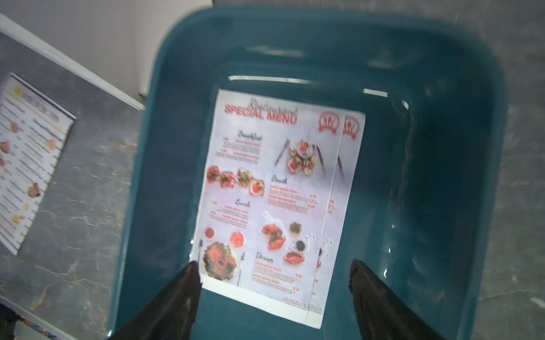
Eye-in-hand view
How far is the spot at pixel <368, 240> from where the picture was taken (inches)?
roughly 7.2 in

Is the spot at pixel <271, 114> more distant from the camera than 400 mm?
no

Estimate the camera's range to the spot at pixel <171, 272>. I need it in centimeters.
roughly 19.7 cm

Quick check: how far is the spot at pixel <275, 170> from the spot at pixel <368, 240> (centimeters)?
roughly 11.0 cm

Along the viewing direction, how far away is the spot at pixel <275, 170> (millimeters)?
roughly 195 mm

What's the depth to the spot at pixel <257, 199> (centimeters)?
roughly 19.9 cm

